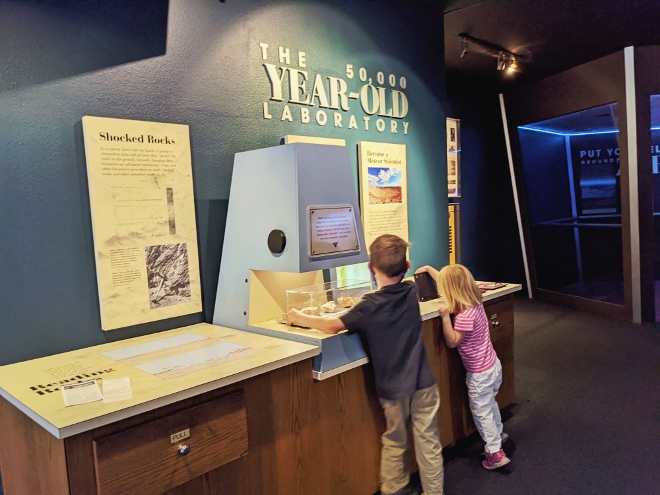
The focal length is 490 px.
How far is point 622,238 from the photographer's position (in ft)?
18.4

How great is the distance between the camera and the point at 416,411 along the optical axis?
2242mm

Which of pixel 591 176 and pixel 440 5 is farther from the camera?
pixel 591 176

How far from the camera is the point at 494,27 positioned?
4.55 metres

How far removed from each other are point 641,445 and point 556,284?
14.4 feet

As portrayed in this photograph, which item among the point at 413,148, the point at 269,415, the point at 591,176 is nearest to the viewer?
the point at 269,415

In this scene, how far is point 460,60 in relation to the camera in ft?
18.3

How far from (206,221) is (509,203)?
5.95 m

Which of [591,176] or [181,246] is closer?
[181,246]

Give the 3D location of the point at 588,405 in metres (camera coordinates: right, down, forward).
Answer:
(1.78, 1.09, 3.41)

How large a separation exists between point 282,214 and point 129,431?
1.04 metres

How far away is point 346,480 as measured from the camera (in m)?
2.12

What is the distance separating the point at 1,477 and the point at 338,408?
1263mm

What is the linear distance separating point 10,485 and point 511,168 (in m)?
6.72

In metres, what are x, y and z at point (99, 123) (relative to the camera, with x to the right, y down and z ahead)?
(-0.95, -0.51, 2.05)

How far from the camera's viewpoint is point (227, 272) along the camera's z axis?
236 cm

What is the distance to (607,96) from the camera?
5371mm

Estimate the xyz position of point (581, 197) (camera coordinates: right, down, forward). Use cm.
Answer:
(360, -72, 710)

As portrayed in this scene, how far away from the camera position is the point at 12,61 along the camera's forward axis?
186 centimetres

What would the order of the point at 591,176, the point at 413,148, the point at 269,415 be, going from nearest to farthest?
the point at 269,415 < the point at 413,148 < the point at 591,176

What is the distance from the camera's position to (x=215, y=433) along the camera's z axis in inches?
63.7

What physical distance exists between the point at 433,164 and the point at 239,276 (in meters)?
2.00

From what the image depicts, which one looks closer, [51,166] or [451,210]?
[51,166]
